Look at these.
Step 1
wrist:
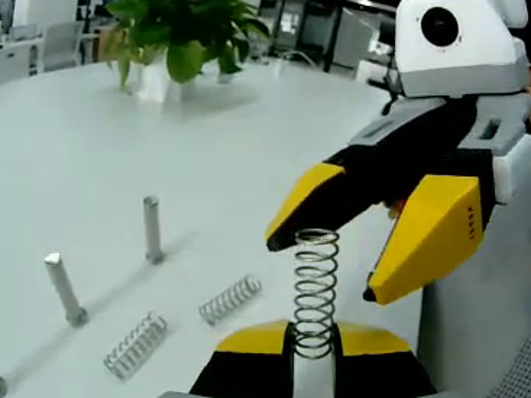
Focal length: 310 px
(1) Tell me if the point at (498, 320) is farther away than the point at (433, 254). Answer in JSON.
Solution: {"answer": true}
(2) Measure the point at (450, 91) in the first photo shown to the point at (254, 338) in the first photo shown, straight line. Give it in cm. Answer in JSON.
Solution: {"answer_cm": 15.7}
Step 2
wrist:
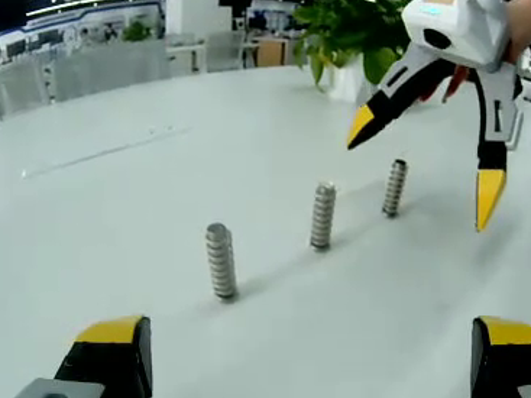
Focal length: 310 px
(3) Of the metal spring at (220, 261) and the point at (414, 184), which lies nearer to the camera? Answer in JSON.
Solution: {"answer": "metal spring at (220, 261)"}
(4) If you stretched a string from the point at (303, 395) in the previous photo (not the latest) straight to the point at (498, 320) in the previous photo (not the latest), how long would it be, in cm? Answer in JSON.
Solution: {"answer_cm": 15.7}
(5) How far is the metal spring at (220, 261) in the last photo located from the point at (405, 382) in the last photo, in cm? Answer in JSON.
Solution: {"answer_cm": 13.2}
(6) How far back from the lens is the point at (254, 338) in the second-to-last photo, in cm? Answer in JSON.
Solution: {"answer_cm": 9.2}
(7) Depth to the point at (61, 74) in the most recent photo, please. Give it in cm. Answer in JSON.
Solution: {"answer_cm": 82.1}
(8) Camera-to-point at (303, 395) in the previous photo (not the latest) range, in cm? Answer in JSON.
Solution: {"answer_cm": 16.2}
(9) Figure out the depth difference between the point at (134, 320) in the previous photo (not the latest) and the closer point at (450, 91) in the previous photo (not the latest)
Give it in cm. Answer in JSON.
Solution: {"answer_cm": 5.1}
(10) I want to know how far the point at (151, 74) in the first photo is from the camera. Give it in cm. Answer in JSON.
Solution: {"answer_cm": 58.9}
